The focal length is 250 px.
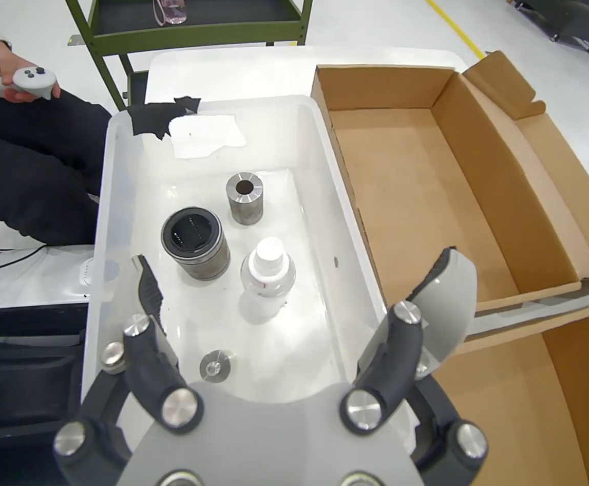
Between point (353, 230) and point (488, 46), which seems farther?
point (488, 46)

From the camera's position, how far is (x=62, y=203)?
0.422 metres

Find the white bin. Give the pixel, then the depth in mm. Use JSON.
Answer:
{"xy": [261, 105], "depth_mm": 244}

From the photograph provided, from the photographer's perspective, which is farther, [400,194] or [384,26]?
[384,26]

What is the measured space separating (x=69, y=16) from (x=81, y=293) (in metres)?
2.049

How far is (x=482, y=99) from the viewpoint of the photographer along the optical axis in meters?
0.338

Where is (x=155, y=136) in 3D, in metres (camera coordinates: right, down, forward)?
(-0.141, -0.108, 0.236)

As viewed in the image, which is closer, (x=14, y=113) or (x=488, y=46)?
(x=14, y=113)

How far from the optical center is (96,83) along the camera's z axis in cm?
112.1

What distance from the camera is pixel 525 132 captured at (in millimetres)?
420

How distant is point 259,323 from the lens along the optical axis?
250 millimetres

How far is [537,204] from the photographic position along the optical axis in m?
0.262

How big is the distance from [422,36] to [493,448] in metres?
2.326

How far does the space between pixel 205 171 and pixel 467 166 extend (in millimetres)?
358

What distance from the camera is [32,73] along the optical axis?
36.6cm

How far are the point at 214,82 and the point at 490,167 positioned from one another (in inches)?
16.45

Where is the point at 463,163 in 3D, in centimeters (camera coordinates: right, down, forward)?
(23.9, -11.4, 34.8)

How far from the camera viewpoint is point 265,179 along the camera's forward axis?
31.7 cm

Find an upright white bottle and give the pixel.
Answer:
(268, 272)
